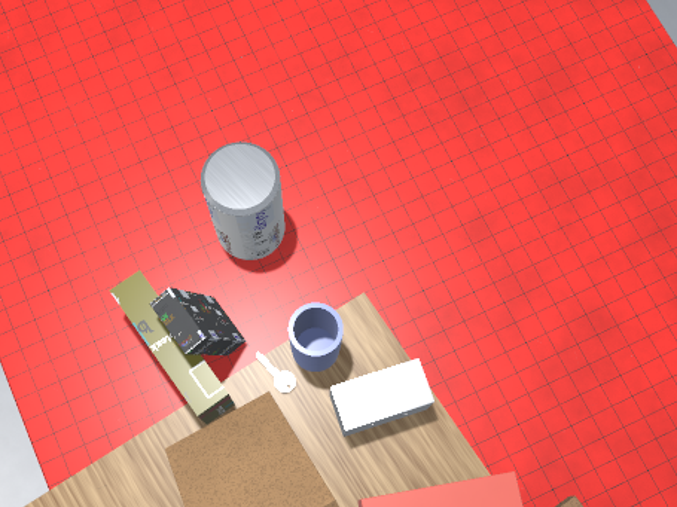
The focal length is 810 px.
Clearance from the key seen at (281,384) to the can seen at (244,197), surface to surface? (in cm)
9.0 cm.
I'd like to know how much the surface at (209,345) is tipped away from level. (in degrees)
89°.
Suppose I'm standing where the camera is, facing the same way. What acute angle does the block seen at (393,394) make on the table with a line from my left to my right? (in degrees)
19°.
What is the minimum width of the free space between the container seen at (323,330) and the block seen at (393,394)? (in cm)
2.2 cm.
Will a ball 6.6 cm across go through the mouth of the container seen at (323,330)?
No.
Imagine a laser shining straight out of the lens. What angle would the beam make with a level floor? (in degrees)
71°.
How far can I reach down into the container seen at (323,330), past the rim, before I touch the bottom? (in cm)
6.9 cm.
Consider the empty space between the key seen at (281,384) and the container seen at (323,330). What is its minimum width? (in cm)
1.1 cm.
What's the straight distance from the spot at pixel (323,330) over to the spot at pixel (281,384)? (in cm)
6.3 cm.
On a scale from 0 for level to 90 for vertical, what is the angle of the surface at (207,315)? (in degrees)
72°.
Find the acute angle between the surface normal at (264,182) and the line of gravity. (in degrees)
0°.
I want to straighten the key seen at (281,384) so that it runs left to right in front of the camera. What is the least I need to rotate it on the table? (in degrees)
46°.
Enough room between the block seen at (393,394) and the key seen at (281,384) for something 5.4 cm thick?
No.
